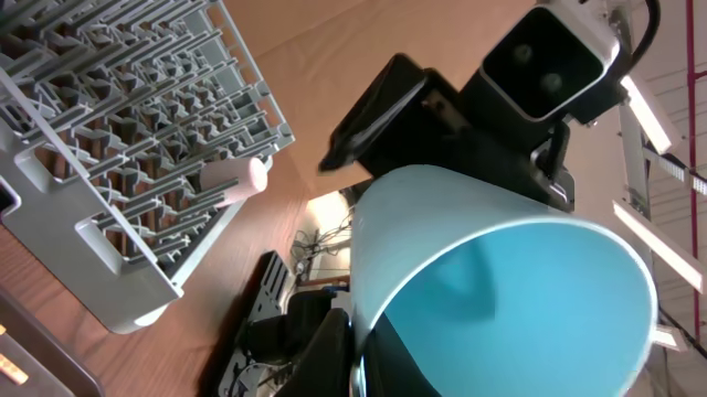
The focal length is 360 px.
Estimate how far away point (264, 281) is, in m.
0.65
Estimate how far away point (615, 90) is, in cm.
14.9
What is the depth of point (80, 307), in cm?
35.8
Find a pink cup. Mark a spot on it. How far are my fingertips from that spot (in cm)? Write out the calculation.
Where the fingertips would meet: pixel (352, 325), depth ≈ 9.5 cm
Pink cup: pixel (253, 174), depth ≈ 55.8 cm
Forward = object depth − fingertip depth = 55.8 − 9.5 = 46.3 cm
Right of the fingertips ≈ -15.9 cm
Down from the fingertips ≈ -7.2 cm
Distance = √(forward² + right² + down²) = √(46.3² + (-15.9)² + (-7.2)²) = 49.5 cm
